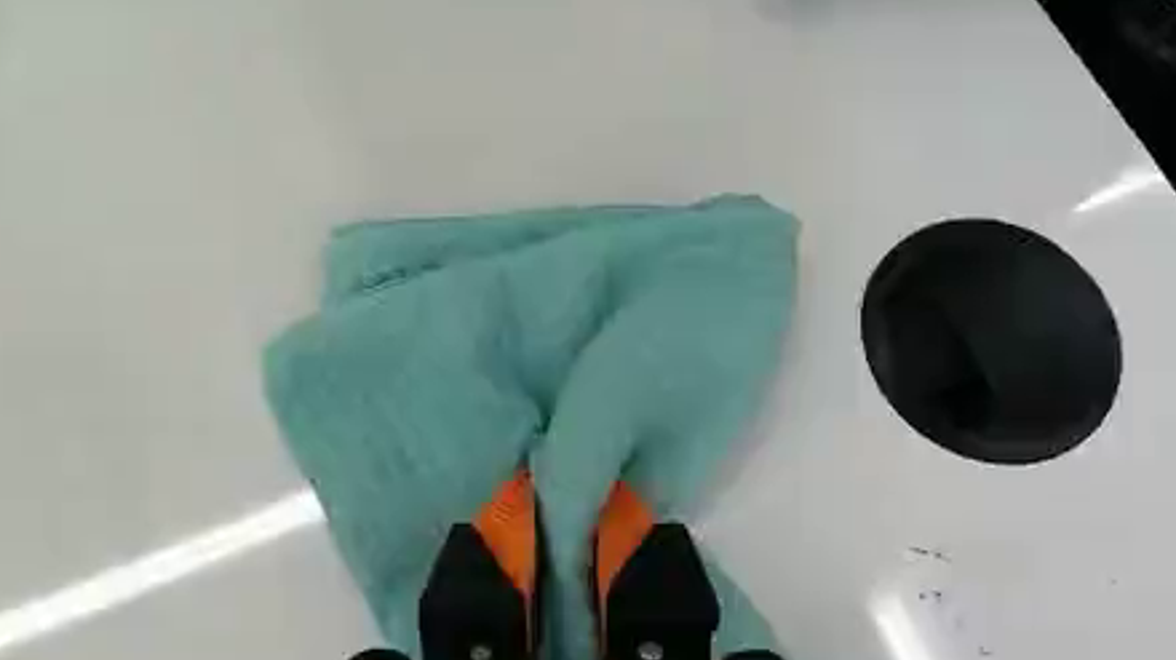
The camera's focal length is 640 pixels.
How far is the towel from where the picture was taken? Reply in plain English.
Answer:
Around 20 cm.
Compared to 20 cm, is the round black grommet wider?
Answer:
nope
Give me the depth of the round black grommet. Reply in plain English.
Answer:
22 cm, roughly.
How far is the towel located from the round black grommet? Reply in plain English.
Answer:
Estimated: 17 cm.
